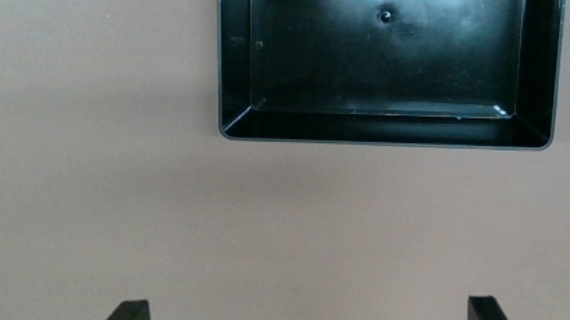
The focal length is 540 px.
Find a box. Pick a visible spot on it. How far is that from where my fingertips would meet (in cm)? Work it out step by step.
Where the fingertips would meet: at (310, 308), depth ≈ 16.4 cm
Box: at (555, 13), depth ≈ 52.1 cm
Ahead = object depth − fingertip depth = 52.1 − 16.4 = 35.7 cm
Right of the fingertips ≈ 21.5 cm
Down from the fingertips ≈ -15.6 cm
Distance = √(ahead² + right² + down²) = √(35.7² + 21.5² + (-15.6)²) = 44.5 cm
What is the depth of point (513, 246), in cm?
63.3
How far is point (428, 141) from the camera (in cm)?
54.3
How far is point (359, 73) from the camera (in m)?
0.611
